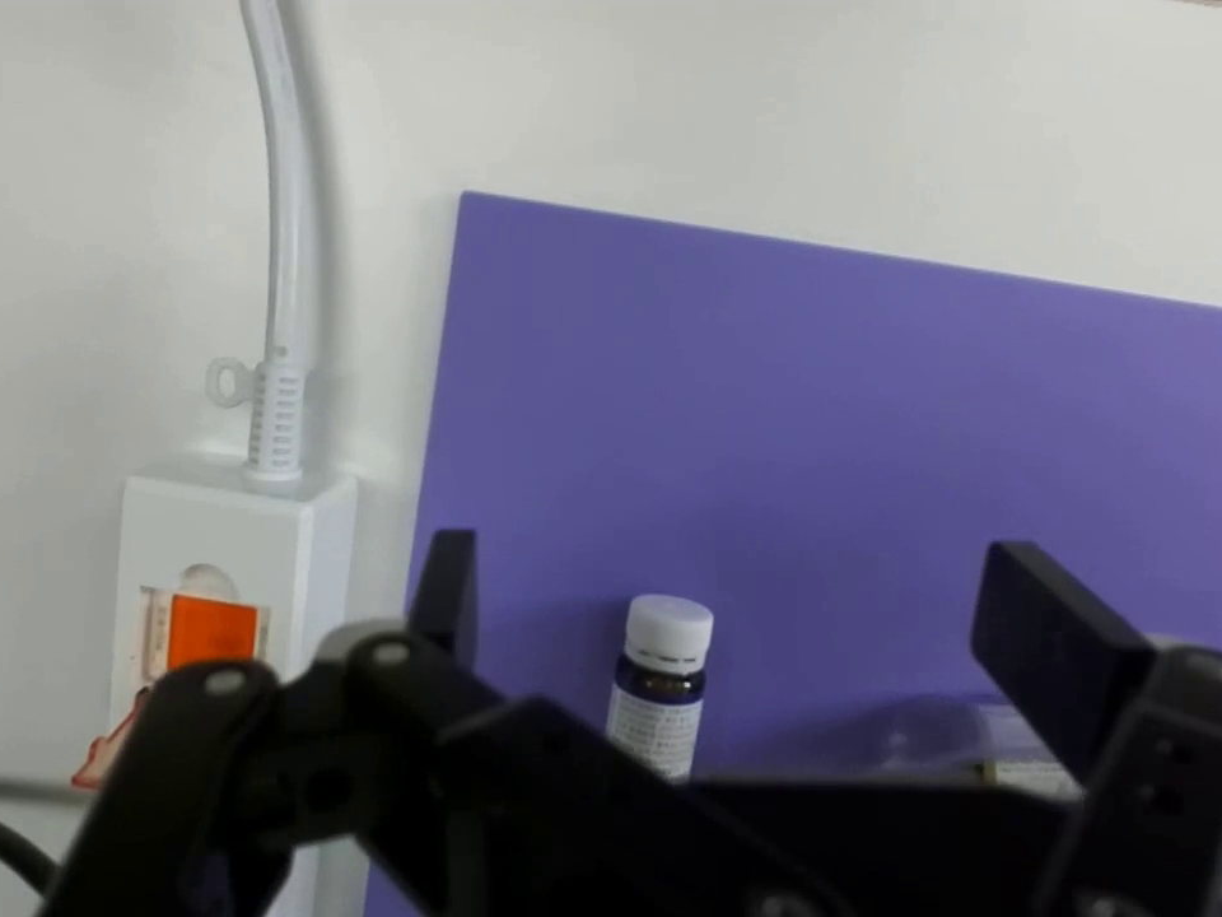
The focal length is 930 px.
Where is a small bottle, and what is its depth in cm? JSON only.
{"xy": [657, 696], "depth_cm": 23.9}
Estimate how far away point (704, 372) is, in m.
0.246
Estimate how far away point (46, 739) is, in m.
0.279
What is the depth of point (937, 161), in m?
0.234
